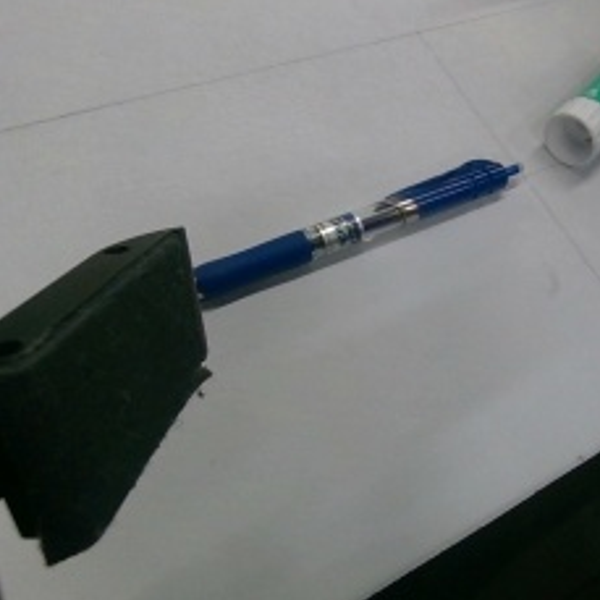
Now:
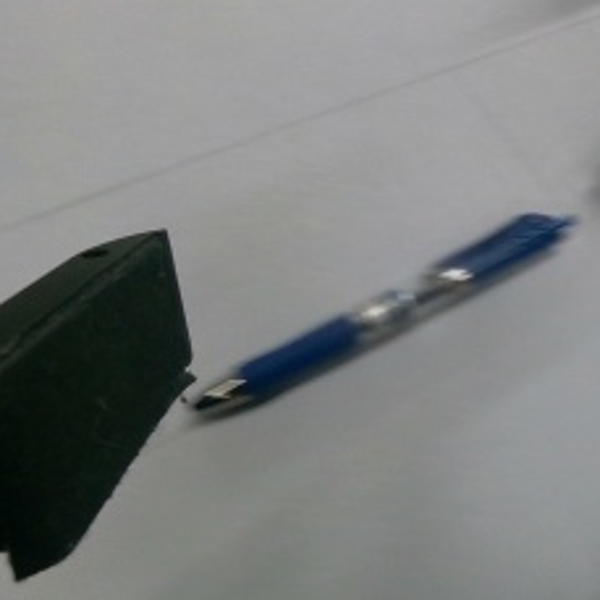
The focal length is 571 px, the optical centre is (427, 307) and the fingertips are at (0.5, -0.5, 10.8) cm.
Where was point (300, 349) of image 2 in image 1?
[255, 257]
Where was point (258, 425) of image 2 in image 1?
[214, 322]
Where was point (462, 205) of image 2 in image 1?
[417, 149]
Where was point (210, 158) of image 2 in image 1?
[185, 91]
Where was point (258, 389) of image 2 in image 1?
[215, 293]
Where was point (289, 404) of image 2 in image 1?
[243, 308]
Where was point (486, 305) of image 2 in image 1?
[433, 236]
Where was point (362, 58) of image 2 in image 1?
[335, 17]
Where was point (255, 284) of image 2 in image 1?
[219, 202]
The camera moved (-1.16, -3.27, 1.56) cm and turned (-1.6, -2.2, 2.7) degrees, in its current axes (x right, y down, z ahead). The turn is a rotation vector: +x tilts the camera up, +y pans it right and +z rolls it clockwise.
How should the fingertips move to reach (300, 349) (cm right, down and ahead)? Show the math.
In image 1: (255, 257)
Lens distortion: small
Without the rotation = (255, 257) rotated by (1.6, 2.2, -2.7) degrees = (276, 249)
Disparity in y = 249 - 349 = -100 px
Pixels from centre = 249 - 307 = -58 px
Depth = (focal length × move down - pixels from centre × move ahead) / disparity = (571 × (-3.27) - (-58) × 1.56) / (-100) = (-1867.17 - (-90.48)) / (-100) = -1776.69 / (-100) = 17.8 cm
Right of the camera = (x - centre x) × depth / focal length = (300 - 427) × 17.8 / 571 = -4.0 cm
Down from the camera = (y - centre y) × depth / focal length = (349 - 307) × 17.8 / 571 = 1.3 cm
Offset = (right, down, depth) - fingertips = (-4.0, 1.3, 17.8) - (0.5, -0.5, 10.8) = (-4.5, 1.8, 7.0) cm
Between the fingers? no
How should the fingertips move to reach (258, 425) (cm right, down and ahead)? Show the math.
In image 1: (214, 322)
Lens distortion: small
Without the rotation = (214, 322) rotated by (1.6, 2.2, -2.7) degrees = (239, 315)
Disparity in y = 315 - 425 = -110 px
Pixels from centre = 315 - 307 = 8 px
Depth = (focal length × move down - pixels from centre × move ahead) / disparity = (571 × (-3.27) - 8 × 1.56) / (-110) = (-1867.17 - 12.48) / (-110) = -1879.65 / (-110) = 17.1 cm
Right of the camera = (x - centre x) × depth / focal length = (258 - 427) × 17.1 / 571 = -5.1 cm
Down from the camera = (y - centre y) × depth / focal length = (425 - 307) × 17.1 / 571 = 3.5 cm
Offset = (right, down, depth) - fingertips = (-5.1, 3.5, 17.1) - (0.5, -0.5, 10.8) = (-5.6, 4.0, 6.3) cm
Between the fingers? no
